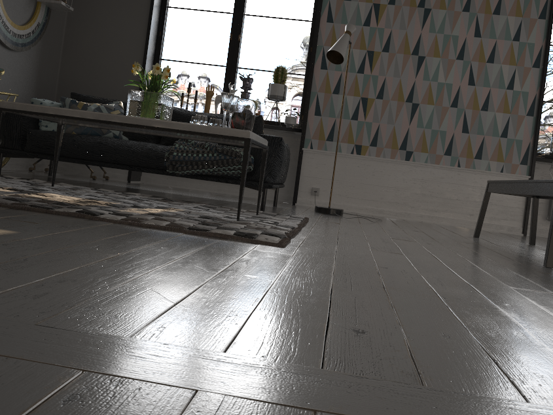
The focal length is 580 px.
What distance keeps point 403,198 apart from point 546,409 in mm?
5112

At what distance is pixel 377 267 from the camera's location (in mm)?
2173

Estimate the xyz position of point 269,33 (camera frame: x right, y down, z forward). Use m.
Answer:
(-0.43, -11.27, 36.78)

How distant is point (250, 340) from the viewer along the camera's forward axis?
1.04 m

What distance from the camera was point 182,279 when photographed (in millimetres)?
1490

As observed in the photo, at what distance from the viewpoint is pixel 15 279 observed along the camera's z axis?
126cm

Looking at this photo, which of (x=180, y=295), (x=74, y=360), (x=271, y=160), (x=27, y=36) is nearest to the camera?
(x=74, y=360)

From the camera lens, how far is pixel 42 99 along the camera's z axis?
15.7 feet

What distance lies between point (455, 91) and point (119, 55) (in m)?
3.57

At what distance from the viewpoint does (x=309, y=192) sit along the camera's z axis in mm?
6004

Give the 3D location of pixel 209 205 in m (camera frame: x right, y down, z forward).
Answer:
(-0.46, -0.01, 4.00)

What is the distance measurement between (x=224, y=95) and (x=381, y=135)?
2866 millimetres

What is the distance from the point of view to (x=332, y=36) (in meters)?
5.91

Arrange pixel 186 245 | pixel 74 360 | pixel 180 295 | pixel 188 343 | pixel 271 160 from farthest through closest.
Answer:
pixel 271 160
pixel 186 245
pixel 180 295
pixel 188 343
pixel 74 360

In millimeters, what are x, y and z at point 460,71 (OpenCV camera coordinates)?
(1867, -1384, 5777)

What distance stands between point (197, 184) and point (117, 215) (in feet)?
12.5

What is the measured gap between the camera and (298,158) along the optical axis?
6.29 metres

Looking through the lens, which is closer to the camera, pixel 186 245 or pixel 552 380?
pixel 552 380

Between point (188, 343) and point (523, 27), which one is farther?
point (523, 27)

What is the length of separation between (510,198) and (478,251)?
2.66 meters

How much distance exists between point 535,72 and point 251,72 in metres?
32.5

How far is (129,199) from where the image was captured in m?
3.66

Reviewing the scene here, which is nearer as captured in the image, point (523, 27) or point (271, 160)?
point (271, 160)
